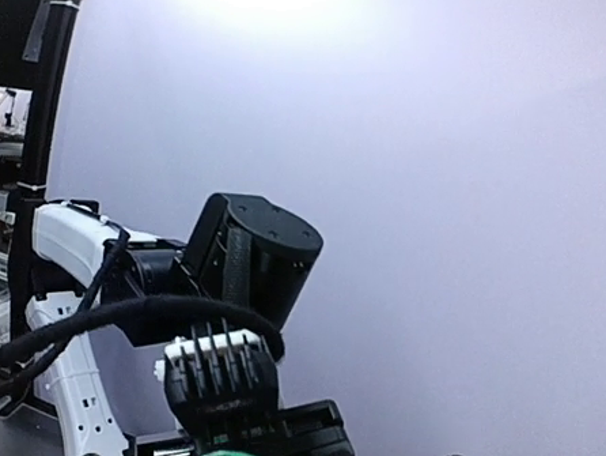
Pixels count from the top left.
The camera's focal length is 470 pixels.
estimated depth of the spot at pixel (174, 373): 13.3 centimeters
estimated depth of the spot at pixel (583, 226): 53.8 centimeters
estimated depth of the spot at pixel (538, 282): 55.2 centimeters
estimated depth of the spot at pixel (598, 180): 52.7 centimeters
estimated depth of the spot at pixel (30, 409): 61.9 centimeters
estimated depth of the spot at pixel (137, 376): 61.3 centimeters
